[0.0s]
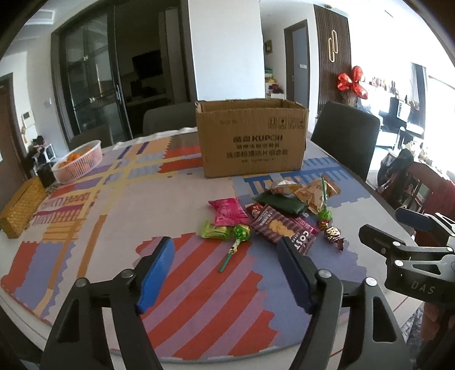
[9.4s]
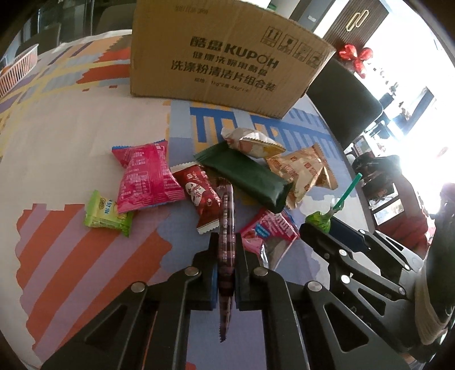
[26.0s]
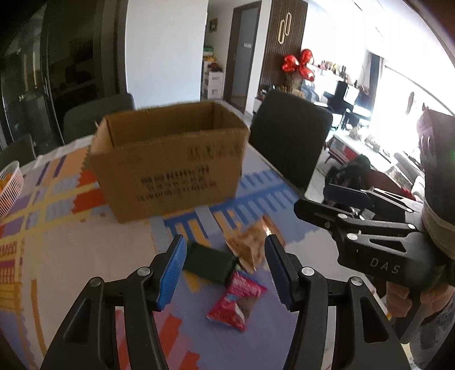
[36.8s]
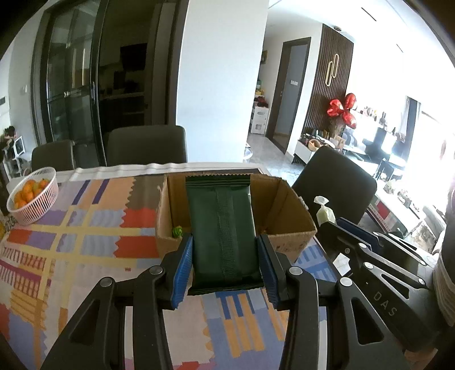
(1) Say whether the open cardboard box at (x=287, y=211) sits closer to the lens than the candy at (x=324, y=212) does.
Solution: No.
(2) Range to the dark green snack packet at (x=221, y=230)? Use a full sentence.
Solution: Along the camera's viewing axis, the dark green snack packet at (x=221, y=230) is 11.6 cm out.
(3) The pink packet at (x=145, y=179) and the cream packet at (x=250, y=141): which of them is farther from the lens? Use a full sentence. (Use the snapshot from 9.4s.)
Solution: Between the pink packet at (x=145, y=179) and the cream packet at (x=250, y=141), the object deeper in the scene is the cream packet.
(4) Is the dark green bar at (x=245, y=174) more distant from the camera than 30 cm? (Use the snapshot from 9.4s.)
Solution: No.
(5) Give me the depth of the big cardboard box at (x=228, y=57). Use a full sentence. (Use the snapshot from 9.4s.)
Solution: Relative to the camera, the big cardboard box at (x=228, y=57) sits at a depth of 15.0 cm.
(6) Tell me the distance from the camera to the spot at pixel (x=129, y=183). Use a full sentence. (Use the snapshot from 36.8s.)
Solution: The distance between the lens and the spot at pixel (x=129, y=183) is 50.7 cm.
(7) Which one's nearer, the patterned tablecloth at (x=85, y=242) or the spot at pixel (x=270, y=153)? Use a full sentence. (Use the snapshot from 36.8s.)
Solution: Checking the patterned tablecloth at (x=85, y=242) against the spot at pixel (x=270, y=153), the one with less depth is the patterned tablecloth at (x=85, y=242).
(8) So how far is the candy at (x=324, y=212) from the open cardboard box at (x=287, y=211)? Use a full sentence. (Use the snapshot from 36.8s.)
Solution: Measured in 3D, the distance from the candy at (x=324, y=212) to the open cardboard box at (x=287, y=211) is 18.1 cm.
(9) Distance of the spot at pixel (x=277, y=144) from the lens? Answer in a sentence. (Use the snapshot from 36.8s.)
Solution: The distance between the camera and the spot at pixel (x=277, y=144) comes out to 316.6 cm.
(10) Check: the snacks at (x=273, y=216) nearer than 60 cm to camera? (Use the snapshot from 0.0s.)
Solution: Yes.
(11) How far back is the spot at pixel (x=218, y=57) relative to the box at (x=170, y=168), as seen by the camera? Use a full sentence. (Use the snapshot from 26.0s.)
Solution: From the viewpoint, the spot at pixel (x=218, y=57) is farther than the box at (x=170, y=168) by approximately 263.8 cm.
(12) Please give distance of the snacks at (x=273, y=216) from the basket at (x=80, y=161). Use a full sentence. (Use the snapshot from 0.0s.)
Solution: From the snacks at (x=273, y=216) to the basket at (x=80, y=161) it is 64.2 cm.
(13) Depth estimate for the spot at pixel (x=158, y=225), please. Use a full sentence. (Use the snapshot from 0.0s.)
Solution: From the look of it, the spot at pixel (x=158, y=225) is 28.4 cm from the camera.
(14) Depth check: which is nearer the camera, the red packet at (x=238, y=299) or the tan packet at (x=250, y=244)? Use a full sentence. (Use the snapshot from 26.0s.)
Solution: Comparing the red packet at (x=238, y=299) and the tan packet at (x=250, y=244), the smaller distance from the camera belongs to the red packet.
